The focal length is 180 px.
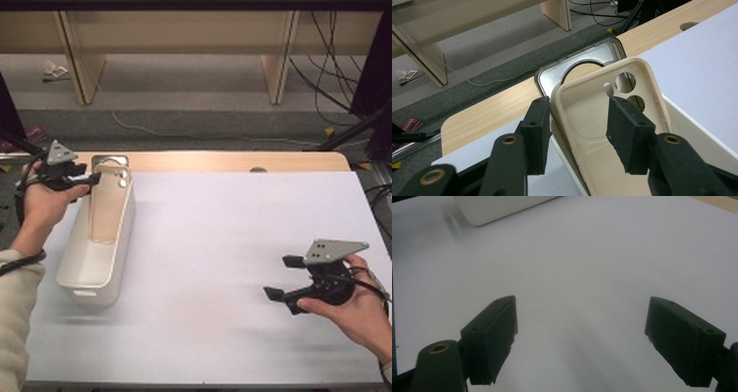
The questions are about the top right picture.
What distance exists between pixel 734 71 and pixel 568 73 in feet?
0.953

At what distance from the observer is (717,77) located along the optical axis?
270 millimetres

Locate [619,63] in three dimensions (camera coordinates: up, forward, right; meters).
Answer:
(0.027, 0.142, 0.044)

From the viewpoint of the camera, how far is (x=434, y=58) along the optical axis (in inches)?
58.89

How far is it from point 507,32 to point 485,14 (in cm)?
59.7

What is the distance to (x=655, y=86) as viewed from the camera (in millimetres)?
140

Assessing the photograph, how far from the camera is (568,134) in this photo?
0.437 feet

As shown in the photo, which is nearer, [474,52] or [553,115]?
[553,115]

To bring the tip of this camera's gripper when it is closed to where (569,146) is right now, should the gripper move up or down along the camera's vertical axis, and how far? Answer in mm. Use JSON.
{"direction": "down", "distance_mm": 30}

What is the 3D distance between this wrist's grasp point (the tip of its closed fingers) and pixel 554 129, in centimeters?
3.2

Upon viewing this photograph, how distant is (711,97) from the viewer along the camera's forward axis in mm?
250

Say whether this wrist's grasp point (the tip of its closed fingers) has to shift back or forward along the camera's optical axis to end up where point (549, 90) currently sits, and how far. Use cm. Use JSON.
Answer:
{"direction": "forward", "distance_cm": 2.6}

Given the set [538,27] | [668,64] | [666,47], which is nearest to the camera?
[668,64]

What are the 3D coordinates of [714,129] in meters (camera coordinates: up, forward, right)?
(-0.039, 0.220, 0.188)

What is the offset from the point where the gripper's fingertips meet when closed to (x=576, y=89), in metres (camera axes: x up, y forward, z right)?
(0.014, 0.028, -0.001)

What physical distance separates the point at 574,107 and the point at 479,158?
175 mm

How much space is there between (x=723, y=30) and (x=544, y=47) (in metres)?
1.399

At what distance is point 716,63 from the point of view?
0.289 metres

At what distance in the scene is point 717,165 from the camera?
11.9cm

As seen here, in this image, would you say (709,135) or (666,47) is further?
(666,47)

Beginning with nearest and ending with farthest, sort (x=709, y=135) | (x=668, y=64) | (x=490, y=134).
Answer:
(x=709, y=135)
(x=490, y=134)
(x=668, y=64)

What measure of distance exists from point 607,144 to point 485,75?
1516 mm

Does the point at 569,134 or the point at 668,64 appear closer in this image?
the point at 569,134

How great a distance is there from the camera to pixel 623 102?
95mm

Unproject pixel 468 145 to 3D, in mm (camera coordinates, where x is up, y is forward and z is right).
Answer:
(-69, 258, -140)

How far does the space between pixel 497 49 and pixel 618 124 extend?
1808mm

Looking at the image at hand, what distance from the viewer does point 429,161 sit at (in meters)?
1.047
